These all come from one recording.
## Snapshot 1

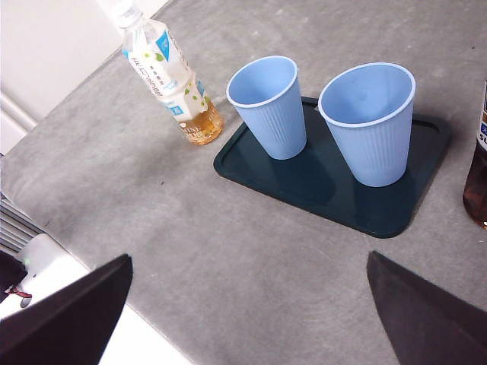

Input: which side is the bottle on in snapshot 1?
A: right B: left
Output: B: left
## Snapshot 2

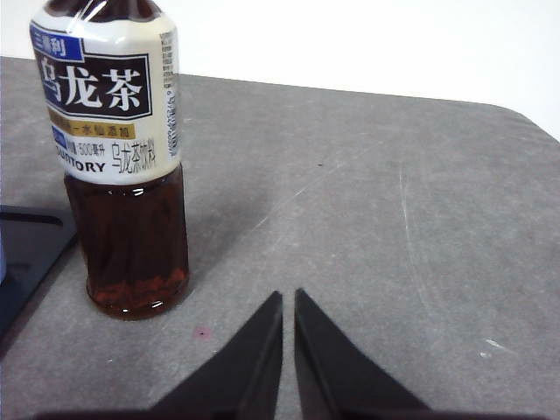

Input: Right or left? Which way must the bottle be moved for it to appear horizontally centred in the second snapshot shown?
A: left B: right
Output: B: right
